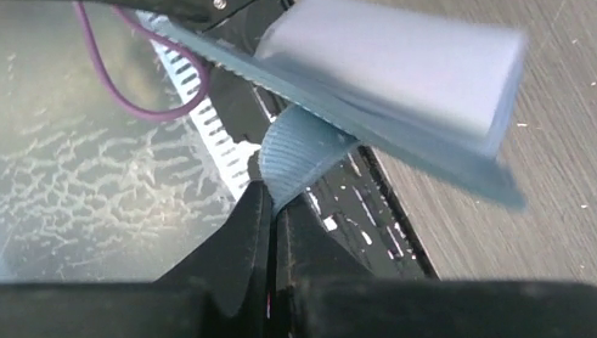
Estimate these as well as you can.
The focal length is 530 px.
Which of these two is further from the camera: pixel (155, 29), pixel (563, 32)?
pixel (155, 29)
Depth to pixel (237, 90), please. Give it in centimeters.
46.8
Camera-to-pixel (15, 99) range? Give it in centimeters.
54.3
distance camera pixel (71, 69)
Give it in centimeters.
51.4
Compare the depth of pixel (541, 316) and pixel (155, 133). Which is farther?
pixel (155, 133)
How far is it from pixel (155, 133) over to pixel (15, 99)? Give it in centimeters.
17.1
